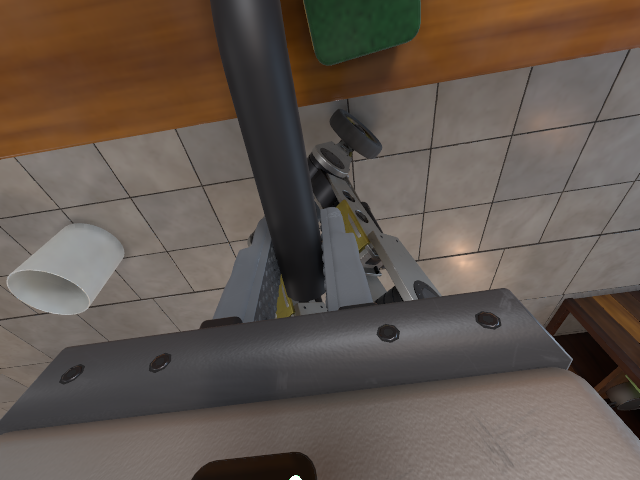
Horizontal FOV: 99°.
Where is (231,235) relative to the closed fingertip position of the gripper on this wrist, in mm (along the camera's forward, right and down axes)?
(1196, -423, -15)

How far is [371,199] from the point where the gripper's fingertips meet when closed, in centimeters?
114.8

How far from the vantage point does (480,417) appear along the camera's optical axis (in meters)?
0.04

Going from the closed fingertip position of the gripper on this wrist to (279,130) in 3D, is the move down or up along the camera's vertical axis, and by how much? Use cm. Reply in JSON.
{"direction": "up", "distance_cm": 3.0}

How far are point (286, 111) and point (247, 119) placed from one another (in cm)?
1.3

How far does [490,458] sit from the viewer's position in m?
0.04

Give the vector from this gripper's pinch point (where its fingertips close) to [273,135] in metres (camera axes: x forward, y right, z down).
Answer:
(-0.060, -0.006, -0.028)

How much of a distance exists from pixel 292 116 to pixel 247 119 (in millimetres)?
15

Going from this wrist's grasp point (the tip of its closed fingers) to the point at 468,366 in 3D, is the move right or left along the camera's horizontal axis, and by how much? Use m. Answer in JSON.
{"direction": "right", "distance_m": 0.037}

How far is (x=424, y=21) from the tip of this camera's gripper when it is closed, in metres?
0.15

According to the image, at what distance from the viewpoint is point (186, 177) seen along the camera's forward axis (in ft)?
3.76

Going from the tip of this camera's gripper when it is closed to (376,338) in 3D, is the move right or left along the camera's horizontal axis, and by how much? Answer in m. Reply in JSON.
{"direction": "right", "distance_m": 0.022}

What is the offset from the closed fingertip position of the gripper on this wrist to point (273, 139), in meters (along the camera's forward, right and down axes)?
(-0.060, -0.006, -0.027)

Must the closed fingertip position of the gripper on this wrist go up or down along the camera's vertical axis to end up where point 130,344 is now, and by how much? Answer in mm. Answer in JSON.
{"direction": "down", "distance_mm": 32}

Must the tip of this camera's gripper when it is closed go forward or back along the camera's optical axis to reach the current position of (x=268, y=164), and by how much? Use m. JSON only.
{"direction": "back", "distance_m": 0.056}

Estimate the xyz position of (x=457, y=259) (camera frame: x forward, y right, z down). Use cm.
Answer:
(153.5, 76.6, 10.9)

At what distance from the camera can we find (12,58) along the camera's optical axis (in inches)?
6.88

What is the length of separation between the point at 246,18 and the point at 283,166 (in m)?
0.04

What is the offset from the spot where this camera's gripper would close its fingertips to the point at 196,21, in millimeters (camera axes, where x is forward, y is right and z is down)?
(16, -65, -127)

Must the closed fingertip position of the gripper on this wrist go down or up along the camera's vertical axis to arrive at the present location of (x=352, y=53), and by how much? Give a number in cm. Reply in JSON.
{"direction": "up", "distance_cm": 10.0}
